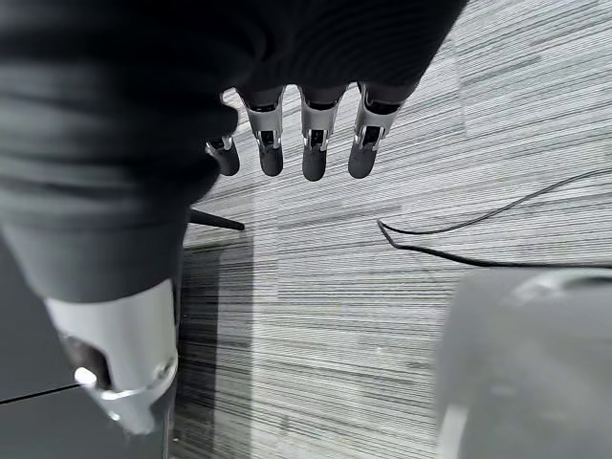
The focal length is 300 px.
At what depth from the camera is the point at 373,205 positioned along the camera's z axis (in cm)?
64.8

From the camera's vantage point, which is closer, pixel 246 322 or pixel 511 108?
pixel 511 108

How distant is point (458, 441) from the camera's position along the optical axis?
522 millimetres

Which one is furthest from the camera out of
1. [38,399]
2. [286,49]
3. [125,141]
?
[38,399]

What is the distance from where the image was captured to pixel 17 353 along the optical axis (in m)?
0.411

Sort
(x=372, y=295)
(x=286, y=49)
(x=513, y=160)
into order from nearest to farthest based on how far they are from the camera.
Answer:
(x=286, y=49)
(x=513, y=160)
(x=372, y=295)

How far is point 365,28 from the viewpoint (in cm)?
6.7

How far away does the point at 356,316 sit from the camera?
644mm

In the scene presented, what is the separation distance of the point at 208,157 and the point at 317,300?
65.6 centimetres

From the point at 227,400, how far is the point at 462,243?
2.267 ft

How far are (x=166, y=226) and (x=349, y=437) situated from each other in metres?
0.708

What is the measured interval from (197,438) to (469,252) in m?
0.852

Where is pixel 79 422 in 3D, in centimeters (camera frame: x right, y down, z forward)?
(-32.0, 27.0, 46.1)

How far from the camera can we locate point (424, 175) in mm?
595

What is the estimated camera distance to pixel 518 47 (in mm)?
525

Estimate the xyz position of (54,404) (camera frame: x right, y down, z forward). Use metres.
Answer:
(-0.341, 0.232, 0.439)

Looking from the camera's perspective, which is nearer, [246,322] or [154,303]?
[154,303]

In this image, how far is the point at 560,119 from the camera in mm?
482

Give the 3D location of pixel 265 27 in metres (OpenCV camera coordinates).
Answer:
(-0.005, -0.043, 0.061)

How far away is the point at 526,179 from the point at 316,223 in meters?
0.403

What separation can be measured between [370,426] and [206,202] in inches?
29.77

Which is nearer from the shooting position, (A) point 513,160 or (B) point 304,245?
(A) point 513,160

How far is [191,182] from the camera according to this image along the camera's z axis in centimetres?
6.2
